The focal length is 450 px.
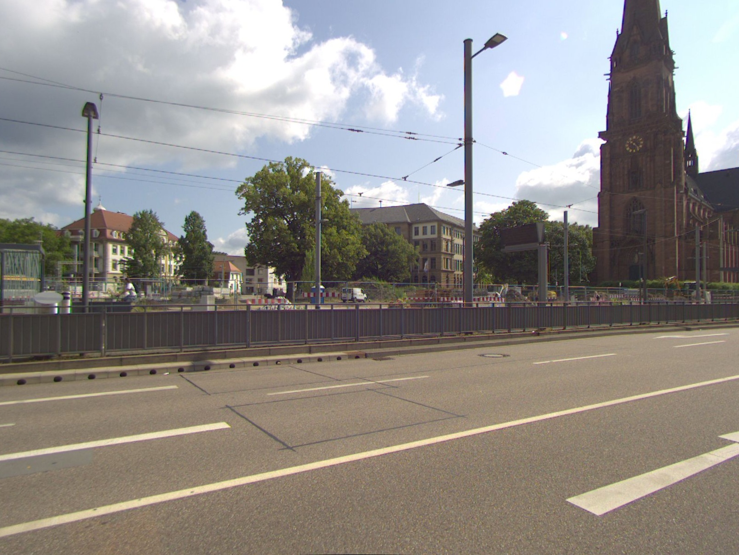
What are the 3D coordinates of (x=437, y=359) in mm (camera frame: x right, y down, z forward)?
(1464, 1712, 9956)

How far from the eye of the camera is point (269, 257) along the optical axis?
6521cm

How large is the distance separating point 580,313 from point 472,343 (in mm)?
6135

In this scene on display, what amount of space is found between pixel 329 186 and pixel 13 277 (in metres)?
59.8

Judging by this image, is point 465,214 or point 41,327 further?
point 465,214

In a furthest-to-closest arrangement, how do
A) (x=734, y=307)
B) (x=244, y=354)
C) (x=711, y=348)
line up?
(x=734, y=307), (x=711, y=348), (x=244, y=354)

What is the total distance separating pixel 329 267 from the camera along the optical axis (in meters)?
75.1

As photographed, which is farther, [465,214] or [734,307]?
[734,307]

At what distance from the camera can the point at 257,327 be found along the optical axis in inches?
405

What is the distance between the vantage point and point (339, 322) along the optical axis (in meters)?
11.4

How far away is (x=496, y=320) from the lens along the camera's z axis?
1444 centimetres

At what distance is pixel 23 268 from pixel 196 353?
11.7m

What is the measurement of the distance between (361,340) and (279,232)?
54585 millimetres

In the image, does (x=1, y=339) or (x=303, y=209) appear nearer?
(x=1, y=339)

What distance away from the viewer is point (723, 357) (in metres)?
9.81

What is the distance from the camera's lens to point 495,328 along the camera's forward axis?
48.8ft

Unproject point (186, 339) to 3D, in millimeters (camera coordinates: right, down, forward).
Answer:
(-3850, 1243, 9445)

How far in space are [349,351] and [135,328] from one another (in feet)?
15.4

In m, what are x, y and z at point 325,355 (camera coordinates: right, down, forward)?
(-1.03, 1.74, 10.51)

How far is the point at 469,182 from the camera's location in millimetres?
14011

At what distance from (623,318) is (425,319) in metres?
10.2

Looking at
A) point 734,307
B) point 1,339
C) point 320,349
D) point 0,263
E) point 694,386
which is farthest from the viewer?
point 734,307

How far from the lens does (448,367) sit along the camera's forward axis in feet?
28.4
